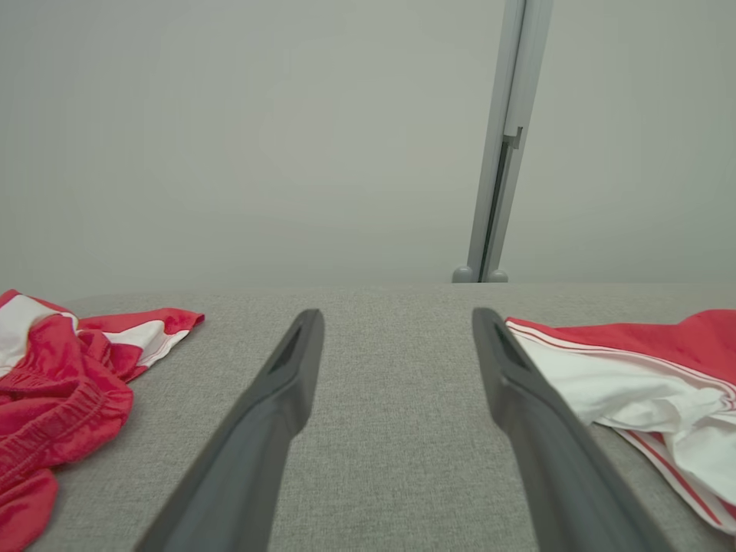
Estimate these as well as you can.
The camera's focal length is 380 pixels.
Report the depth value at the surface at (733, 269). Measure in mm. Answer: I'd say 716 millimetres.
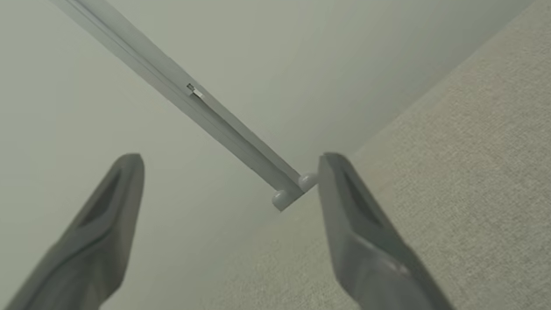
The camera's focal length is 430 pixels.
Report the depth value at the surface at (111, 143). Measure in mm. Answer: I'd say 760 millimetres.
